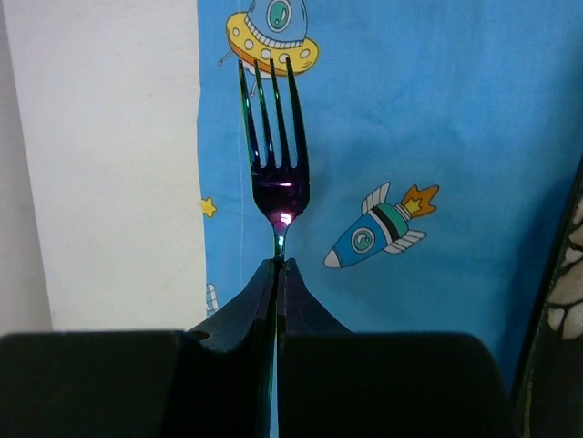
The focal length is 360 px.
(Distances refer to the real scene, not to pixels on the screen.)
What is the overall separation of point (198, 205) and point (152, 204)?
0.046 m

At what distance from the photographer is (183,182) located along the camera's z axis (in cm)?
21.8

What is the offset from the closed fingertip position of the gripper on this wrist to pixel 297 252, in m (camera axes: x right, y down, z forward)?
(0.007, -0.004, 0.029)

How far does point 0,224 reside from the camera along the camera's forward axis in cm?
35.8

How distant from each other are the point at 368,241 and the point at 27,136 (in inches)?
13.61

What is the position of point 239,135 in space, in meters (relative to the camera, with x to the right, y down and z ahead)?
(-0.028, -0.044, 0.186)

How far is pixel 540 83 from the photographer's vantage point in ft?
0.365

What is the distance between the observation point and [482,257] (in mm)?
129

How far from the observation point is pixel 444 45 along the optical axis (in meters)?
0.125

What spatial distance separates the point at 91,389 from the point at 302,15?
0.162 meters

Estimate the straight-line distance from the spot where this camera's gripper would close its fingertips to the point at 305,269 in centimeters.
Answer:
3.0

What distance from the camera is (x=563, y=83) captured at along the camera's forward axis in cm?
10.8

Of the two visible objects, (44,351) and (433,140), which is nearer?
(44,351)

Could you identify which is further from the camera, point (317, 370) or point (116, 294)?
point (116, 294)

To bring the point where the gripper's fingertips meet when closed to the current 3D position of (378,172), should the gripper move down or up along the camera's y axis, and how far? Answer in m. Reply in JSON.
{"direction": "up", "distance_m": 0.039}

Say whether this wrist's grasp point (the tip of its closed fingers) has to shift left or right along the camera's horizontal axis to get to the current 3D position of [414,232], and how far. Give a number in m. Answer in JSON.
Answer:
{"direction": "right", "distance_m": 0.053}

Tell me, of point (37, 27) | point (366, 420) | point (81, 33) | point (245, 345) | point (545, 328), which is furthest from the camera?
point (37, 27)

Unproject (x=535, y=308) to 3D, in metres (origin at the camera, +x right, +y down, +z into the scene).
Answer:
(0.072, 0.026, 0.107)

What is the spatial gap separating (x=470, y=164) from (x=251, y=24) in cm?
11.8

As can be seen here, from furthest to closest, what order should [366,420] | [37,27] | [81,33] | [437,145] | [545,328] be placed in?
[37,27], [81,33], [437,145], [545,328], [366,420]

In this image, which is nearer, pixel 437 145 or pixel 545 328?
pixel 545 328

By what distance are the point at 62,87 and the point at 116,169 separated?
0.297 feet

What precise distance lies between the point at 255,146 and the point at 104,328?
26.4cm

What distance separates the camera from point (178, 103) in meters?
0.209

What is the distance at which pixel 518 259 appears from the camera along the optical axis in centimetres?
12.3

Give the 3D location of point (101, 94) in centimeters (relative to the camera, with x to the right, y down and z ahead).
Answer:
(-13.5, -9.0, 25.2)

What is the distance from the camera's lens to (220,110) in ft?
0.624
